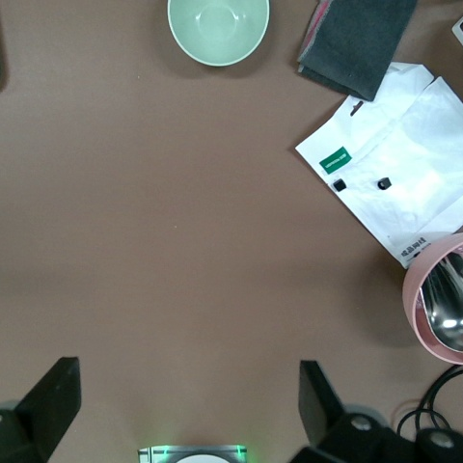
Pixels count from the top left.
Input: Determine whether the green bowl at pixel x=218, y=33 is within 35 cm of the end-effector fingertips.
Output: No.
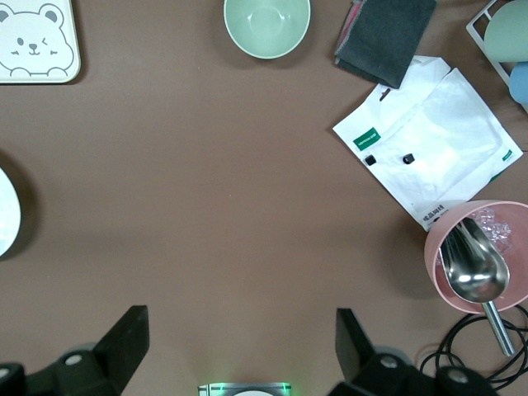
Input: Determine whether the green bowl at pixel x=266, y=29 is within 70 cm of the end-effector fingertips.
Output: Yes.
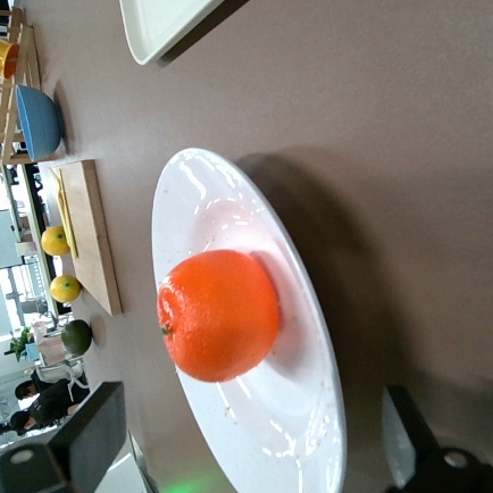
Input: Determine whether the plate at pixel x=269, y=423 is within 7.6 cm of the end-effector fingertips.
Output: No.
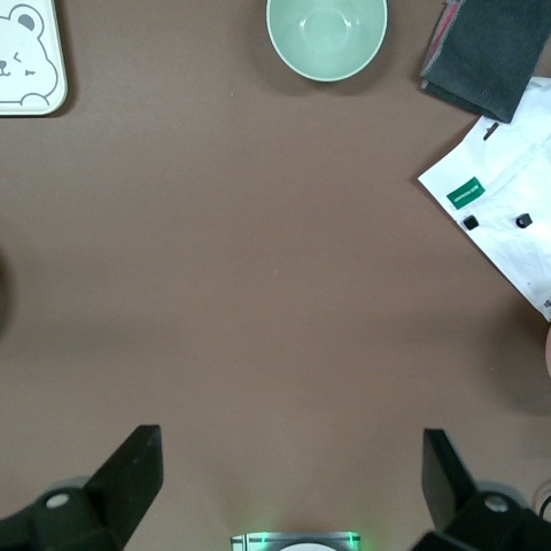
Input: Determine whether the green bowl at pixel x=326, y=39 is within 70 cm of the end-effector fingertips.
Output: Yes.
